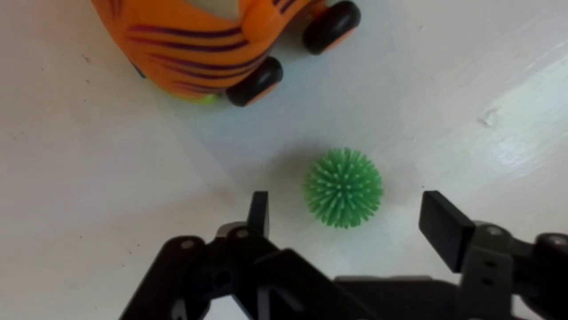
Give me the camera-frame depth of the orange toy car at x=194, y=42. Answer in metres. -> 0.113 m
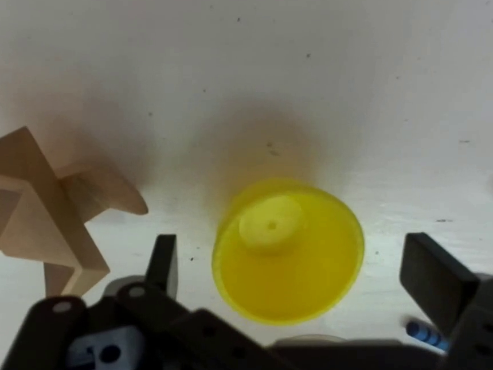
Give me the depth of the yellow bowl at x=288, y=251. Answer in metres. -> 0.187 m
